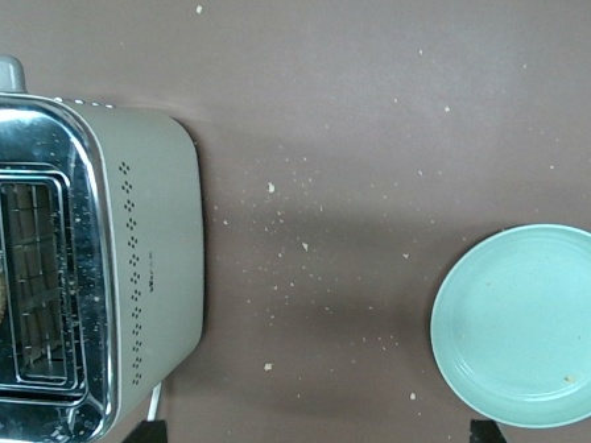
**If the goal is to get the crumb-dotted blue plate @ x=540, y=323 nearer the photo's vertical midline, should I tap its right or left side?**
right

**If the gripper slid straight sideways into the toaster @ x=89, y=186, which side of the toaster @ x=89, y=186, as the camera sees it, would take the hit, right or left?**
right

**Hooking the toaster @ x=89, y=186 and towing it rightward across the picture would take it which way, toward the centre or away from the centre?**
toward the centre

